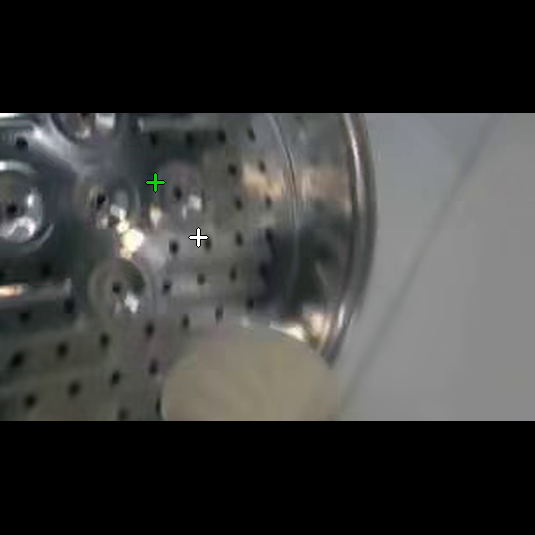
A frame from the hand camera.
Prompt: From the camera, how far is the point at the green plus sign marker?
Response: 0.359 metres

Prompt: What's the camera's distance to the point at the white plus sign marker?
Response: 0.371 metres

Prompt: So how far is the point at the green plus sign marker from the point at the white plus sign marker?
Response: 0.043 metres

